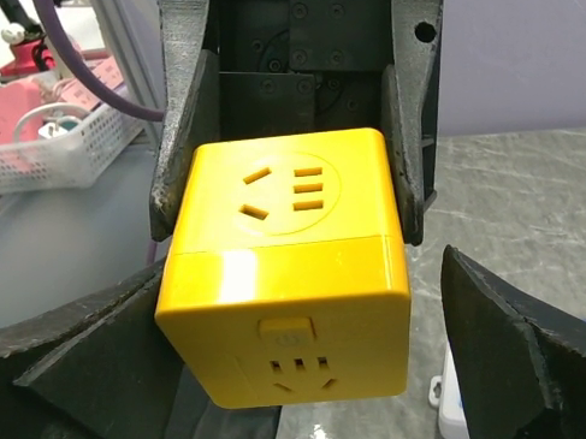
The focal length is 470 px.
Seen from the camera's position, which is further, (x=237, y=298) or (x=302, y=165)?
(x=302, y=165)

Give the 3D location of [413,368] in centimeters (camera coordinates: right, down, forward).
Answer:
(10.6, 13.1, 41.3)

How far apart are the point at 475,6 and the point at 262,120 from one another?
0.574 m

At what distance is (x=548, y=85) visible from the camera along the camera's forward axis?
2.213ft

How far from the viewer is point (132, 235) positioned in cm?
65.9

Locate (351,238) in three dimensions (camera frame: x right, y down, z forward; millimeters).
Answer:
(14, 4, 111)

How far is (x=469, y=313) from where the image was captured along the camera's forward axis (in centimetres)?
11.2

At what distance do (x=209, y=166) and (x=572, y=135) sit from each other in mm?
671

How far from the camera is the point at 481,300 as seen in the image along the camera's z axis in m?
0.100

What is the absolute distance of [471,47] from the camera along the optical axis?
66.1 cm

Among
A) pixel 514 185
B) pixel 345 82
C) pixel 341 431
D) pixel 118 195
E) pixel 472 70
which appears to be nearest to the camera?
pixel 345 82

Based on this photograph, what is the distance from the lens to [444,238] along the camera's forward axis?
1.746 feet

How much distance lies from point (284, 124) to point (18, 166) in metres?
0.690

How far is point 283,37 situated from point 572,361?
15.9 cm

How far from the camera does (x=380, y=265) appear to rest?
0.105 m

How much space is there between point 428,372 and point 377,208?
0.337 m

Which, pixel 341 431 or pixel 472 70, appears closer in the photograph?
pixel 341 431

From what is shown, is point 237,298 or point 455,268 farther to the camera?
point 455,268

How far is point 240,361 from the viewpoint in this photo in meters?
0.123

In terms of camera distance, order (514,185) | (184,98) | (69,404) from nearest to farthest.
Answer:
(69,404)
(184,98)
(514,185)

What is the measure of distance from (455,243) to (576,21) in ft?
1.247

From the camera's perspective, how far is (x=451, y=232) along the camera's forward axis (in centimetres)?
53.7

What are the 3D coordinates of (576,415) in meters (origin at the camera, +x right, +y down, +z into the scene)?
(0.037, 0.026, 0.059)
